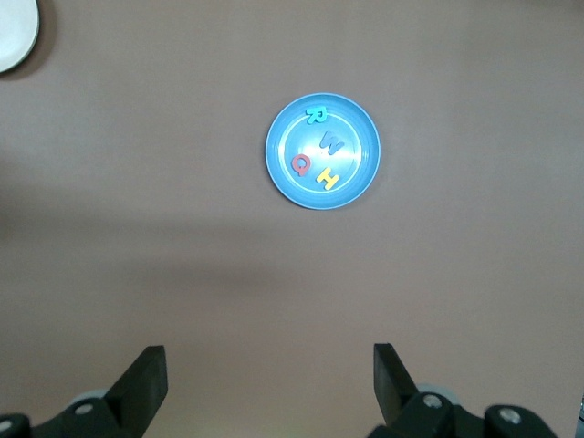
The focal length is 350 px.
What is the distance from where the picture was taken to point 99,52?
1.970 ft

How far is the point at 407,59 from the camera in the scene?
613 mm

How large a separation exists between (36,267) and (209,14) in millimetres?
549

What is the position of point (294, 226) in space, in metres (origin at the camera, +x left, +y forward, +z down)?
(-0.001, 0.642, 0.011)

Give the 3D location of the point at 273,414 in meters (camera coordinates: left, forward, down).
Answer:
(0.040, 0.682, 0.378)

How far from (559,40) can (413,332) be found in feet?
1.91

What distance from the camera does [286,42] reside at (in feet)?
1.99

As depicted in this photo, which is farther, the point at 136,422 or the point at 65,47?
the point at 65,47

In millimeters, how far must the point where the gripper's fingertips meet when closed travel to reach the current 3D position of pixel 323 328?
525

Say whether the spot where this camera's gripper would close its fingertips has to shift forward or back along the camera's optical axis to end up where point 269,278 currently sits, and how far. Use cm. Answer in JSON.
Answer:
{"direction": "forward", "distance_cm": 48.7}

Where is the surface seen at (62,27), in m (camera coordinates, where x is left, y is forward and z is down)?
(0.393, 0.595, -0.328)

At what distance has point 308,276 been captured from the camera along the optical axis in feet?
2.14

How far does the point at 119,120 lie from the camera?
0.61 meters

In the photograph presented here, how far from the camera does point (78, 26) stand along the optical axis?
0.59 m

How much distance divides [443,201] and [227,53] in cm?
46.3

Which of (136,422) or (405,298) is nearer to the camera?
(136,422)

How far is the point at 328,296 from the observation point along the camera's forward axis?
2.157 ft

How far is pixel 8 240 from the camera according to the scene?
633 mm

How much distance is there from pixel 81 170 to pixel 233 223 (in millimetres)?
284

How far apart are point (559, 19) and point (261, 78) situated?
20.83 inches

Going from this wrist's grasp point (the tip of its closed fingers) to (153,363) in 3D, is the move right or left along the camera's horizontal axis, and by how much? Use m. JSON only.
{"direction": "left", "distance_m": 0.043}

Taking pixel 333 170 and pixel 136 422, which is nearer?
pixel 136 422

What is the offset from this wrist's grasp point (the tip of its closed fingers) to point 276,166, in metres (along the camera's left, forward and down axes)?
(0.020, 0.451, -0.153)

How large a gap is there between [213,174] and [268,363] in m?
0.37

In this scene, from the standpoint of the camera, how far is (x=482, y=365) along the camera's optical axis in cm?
68.0
